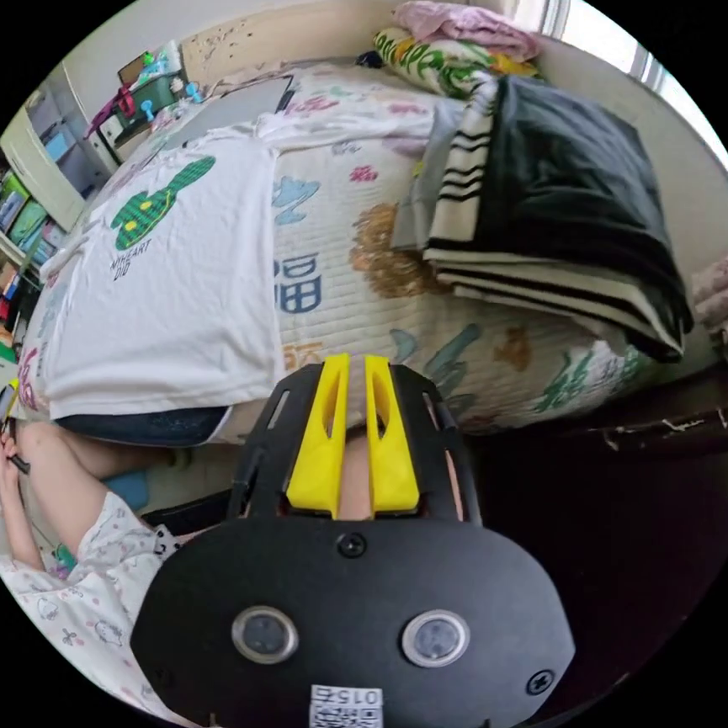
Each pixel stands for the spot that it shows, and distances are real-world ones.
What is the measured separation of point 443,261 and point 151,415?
900 millimetres

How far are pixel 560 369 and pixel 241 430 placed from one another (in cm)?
98.4

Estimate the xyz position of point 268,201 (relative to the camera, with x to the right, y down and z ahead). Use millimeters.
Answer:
(-353, -610, 734)

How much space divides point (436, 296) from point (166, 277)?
2.895ft

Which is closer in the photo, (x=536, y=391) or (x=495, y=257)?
(x=495, y=257)

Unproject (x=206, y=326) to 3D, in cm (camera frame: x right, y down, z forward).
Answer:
(-44.3, -10.8, 58.4)

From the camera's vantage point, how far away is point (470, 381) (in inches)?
24.90

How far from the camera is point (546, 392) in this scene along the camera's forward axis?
2.172ft

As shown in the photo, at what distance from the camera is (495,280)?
0.472 metres

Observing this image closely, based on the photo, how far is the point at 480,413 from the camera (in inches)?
27.26

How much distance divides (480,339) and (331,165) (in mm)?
905

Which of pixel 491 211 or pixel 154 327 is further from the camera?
pixel 154 327

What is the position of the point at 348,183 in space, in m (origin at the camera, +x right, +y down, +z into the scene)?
(-0.052, -0.693, 0.766)

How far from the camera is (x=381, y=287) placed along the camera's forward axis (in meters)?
0.646

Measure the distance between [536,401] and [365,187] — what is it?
3.176 ft

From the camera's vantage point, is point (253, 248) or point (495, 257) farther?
point (253, 248)

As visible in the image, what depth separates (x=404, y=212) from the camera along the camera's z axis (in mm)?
662

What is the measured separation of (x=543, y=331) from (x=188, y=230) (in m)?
1.276

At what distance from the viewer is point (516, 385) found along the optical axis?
2.117 ft

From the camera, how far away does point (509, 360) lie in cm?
62.4

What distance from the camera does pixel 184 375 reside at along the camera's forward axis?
54.4cm
